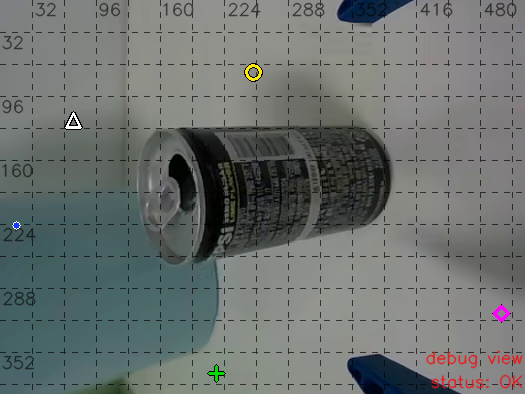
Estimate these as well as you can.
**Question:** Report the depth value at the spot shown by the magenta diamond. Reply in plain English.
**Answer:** The camera sees the spot shown by the magenta diamond at a depth of 178 millimetres.

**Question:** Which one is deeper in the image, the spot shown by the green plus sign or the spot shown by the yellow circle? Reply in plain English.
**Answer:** Of the spot shown by the yellow circle and the spot shown by the green plus sign, the camera is farther from the spot shown by the green plus sign.

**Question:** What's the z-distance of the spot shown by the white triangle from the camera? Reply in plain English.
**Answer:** The distance from the camera to the spot shown by the white triangle is 426 millimetres.

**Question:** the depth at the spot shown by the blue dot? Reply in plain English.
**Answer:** Looking through the camera, the spot shown by the blue dot is about 278 millimetres away.

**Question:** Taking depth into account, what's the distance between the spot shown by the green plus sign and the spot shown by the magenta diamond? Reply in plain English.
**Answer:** The spot shown by the magenta diamond lies at a distance from the spot shown by the green plus sign of about 243 millimetres.

